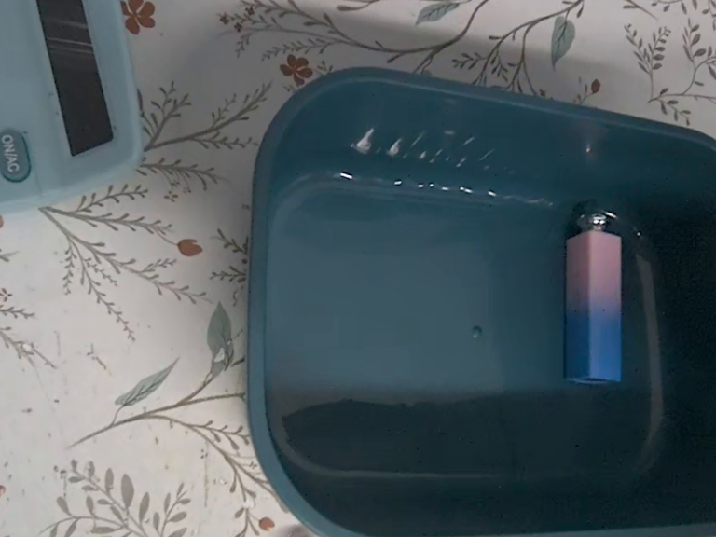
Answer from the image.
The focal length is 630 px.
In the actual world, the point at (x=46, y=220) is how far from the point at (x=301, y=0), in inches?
6.1 in.
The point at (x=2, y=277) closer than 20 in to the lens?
Yes.
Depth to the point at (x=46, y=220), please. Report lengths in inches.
9.8 in.
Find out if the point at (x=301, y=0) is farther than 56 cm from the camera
No.
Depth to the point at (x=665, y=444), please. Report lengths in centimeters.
31.9 cm.
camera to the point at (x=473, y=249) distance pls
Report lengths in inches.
12.3 in.
